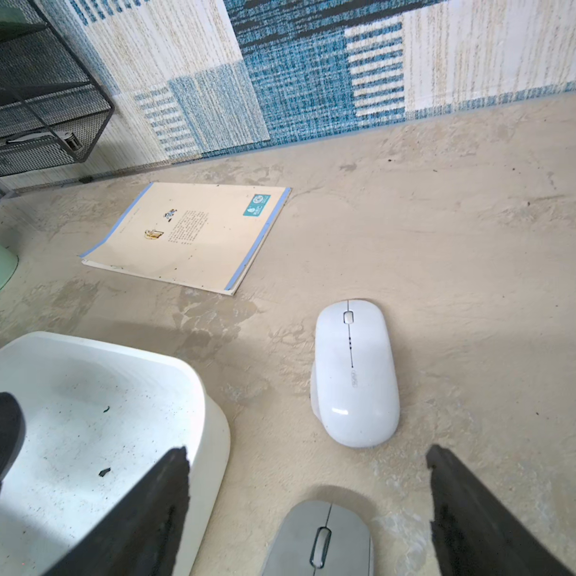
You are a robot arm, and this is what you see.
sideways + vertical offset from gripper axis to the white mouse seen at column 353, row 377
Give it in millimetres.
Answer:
Move the gripper 31 millimetres to the right and 71 millimetres down.
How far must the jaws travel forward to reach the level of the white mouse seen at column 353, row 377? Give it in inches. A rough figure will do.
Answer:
It's 5 inches.
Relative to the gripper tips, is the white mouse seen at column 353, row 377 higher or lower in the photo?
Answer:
The white mouse seen at column 353, row 377 is higher in the photo.
